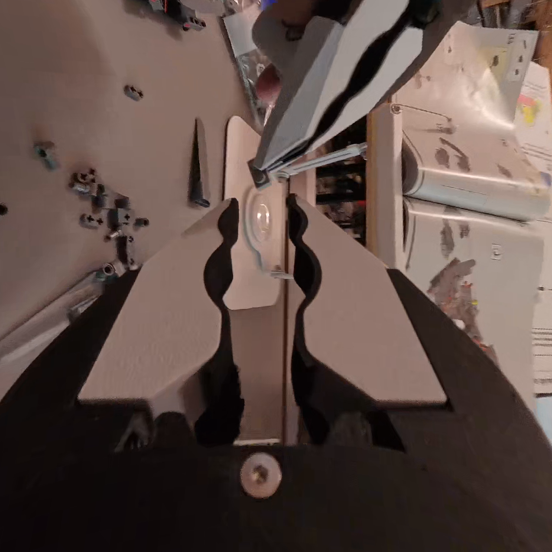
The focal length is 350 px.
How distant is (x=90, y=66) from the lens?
0.211 metres

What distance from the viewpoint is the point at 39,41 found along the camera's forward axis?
0.590 ft

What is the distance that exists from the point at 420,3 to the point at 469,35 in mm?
350

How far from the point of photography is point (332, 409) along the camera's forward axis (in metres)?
0.076

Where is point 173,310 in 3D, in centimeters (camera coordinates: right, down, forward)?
(-2.4, 0.7, 8.1)

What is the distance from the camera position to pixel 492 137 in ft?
1.350

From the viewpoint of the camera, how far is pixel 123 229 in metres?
0.238

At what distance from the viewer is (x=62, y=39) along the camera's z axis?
19.2cm

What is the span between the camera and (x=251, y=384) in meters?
0.453

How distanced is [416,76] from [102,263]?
1.245 ft

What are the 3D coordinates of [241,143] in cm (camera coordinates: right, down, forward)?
(-4.4, -16.3, 40.2)

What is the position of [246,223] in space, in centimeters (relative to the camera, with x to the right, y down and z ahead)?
(-3.7, -6.6, 41.3)

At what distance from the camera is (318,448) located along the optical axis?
0.187 ft

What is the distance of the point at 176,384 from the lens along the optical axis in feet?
0.222

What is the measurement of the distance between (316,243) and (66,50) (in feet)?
0.696

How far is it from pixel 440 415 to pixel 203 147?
1.051 feet

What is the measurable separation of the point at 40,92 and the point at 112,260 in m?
0.110

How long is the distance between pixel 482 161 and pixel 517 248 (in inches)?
4.05
